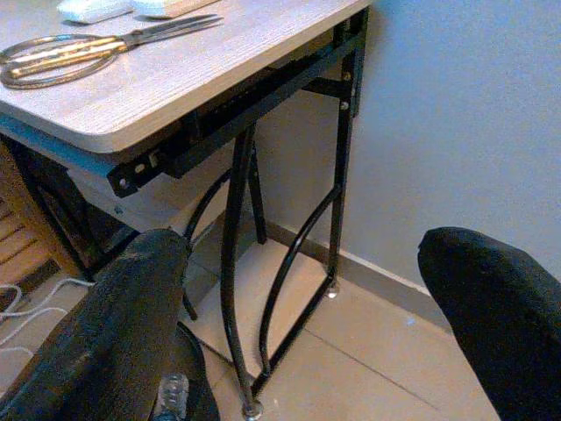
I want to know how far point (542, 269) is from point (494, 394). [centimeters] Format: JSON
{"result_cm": 2.8}

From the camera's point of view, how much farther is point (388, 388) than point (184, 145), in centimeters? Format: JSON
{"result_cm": 49.4}

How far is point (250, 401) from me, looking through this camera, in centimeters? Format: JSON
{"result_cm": 72.5}

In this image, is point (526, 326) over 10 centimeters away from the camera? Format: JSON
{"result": false}

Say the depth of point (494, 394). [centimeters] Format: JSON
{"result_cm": 7.3}

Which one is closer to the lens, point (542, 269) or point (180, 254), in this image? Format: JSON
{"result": "point (542, 269)"}

